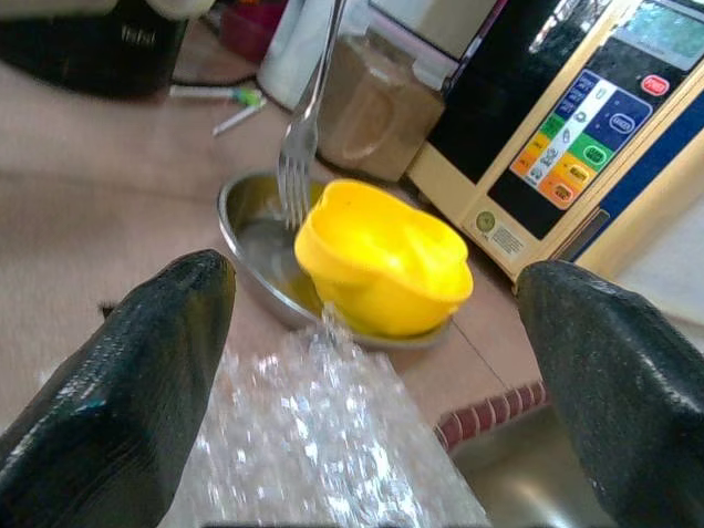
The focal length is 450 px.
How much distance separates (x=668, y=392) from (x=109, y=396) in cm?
7.3

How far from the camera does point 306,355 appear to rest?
18.1cm

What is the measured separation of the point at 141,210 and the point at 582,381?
0.831 ft

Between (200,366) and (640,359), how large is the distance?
0.072m

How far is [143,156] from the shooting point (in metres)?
0.308

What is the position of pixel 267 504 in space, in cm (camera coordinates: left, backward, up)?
(2.7, -13.9, -7.5)

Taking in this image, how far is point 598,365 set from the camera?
7.2cm

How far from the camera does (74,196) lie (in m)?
0.243

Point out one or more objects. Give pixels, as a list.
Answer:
- fork [302,141]

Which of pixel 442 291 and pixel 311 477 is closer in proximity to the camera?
pixel 311 477

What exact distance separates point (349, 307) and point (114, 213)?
0.469 ft

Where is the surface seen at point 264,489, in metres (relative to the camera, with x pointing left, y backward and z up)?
(0.028, -0.142, -0.072)

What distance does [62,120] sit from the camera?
29.3 cm

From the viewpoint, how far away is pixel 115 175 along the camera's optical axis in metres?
0.276

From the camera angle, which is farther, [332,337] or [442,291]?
[442,291]

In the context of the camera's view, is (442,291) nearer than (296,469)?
No

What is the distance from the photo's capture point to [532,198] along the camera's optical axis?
15.76 inches

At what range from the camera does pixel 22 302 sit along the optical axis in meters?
0.180
